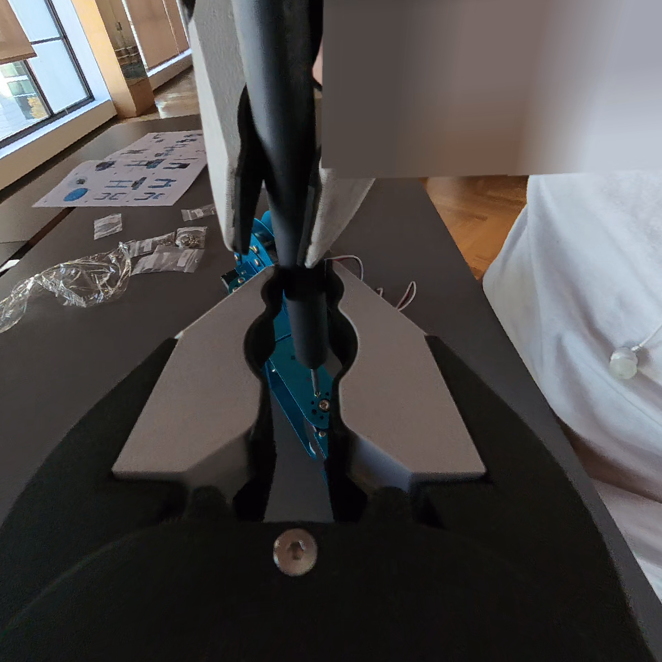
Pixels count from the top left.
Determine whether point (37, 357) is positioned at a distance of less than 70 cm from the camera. yes
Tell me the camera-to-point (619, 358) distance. about 23.3 cm
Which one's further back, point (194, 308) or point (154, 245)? point (154, 245)
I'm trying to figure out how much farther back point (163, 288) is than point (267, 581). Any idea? about 35.1 cm
